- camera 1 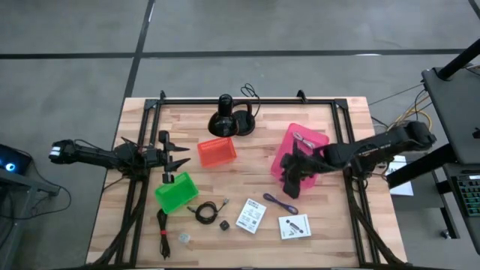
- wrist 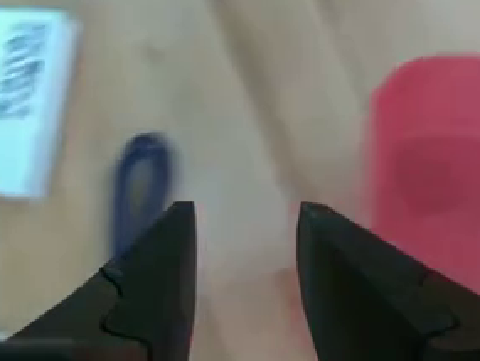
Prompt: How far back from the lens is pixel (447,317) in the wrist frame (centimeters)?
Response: 6.6

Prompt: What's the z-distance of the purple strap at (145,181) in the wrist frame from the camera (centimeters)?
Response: 23.3

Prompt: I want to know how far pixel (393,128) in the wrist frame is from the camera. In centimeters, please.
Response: 21.9

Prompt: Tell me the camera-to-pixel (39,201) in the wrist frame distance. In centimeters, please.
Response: 24.1

